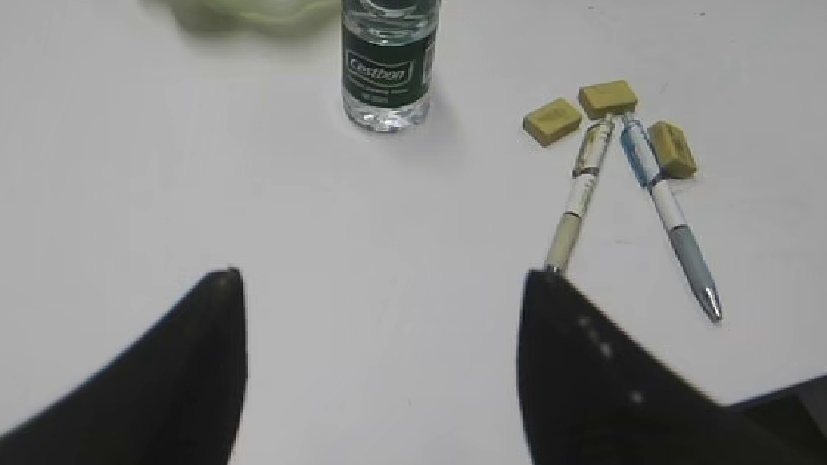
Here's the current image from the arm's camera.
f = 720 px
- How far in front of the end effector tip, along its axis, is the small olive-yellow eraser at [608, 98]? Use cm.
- 35.5 cm
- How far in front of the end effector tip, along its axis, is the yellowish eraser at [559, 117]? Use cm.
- 34.0 cm
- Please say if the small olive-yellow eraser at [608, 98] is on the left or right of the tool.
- right
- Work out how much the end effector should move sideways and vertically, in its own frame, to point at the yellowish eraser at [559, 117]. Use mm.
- right: 121 mm; down: 86 mm
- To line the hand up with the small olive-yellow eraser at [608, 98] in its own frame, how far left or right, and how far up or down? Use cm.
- right: 15.5 cm; down: 7.8 cm
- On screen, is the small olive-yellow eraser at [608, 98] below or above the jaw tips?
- above
